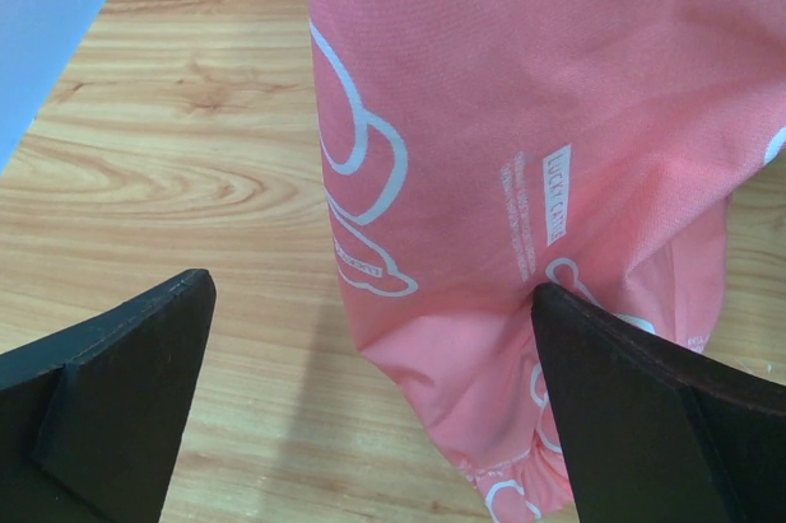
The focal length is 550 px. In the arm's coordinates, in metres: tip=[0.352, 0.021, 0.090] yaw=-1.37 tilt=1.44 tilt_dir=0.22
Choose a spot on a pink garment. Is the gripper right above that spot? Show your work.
Pink garment: at (581, 61)
Where the gripper would land: (407, 377)
Error right in the picture ≈ 0.046 m
Error up in the picture ≈ 0.005 m
Picture right, in the arm's axes = (cos(yaw), sin(yaw)) = (cos(-1.37), sin(-1.37)) = (0.199, -0.980)
Picture up, in the arm's axes = (-sin(yaw), cos(yaw)) = (0.980, 0.199)
Move = error right × picture right + error up × picture up = 0.046 × (0.199, -0.980) + 0.005 × (0.980, 0.199) = (0.014, -0.044) m
Goal = tip + move = (0.352, 0.021) + (0.014, -0.044) = (0.366, -0.023) m
Length of the move = √(0.014² + (-0.044)²) = 0.046 m
Lined up (within 0.02 m)? 0.046 ≥ 0.02, so no
